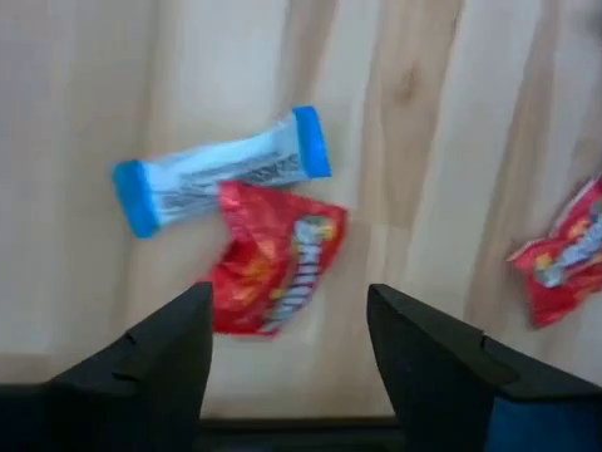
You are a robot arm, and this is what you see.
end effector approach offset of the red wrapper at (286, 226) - 73 mm.
